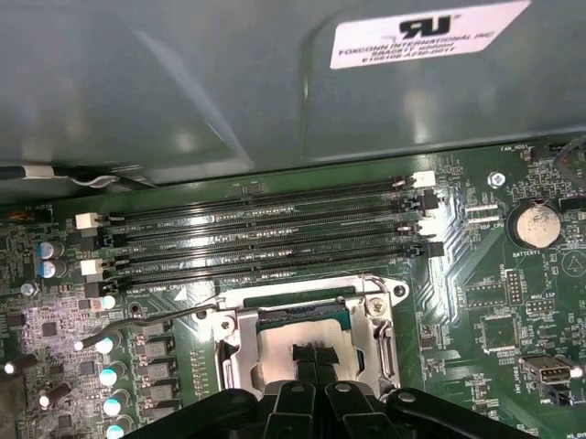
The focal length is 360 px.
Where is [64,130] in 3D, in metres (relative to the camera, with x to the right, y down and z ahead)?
(-0.063, -0.026, 0.099)

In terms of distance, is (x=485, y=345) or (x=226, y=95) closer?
(x=226, y=95)

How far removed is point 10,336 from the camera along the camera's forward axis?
6.94 inches

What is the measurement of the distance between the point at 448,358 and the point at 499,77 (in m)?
0.134

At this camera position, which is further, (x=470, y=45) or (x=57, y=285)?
(x=57, y=285)

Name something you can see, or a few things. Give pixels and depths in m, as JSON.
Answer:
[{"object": "cpu", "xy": [273, 352], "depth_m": 0.166}, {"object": "metal lever", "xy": [146, 321], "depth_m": 0.169}]

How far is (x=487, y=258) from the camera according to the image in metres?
0.172

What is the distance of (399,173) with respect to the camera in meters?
0.172

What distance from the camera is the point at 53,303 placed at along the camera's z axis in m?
0.176

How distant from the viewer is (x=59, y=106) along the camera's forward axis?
0.083 metres

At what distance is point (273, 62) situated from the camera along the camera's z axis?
0.067m

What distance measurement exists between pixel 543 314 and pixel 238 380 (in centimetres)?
14.8

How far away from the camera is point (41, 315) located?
0.577 feet

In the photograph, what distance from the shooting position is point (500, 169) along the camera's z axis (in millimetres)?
172

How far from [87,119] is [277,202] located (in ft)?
0.309

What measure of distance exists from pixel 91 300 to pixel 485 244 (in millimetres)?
192

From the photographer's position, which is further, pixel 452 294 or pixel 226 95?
pixel 452 294

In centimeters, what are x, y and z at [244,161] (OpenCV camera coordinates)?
(-2.1, -2.7, 15.6)
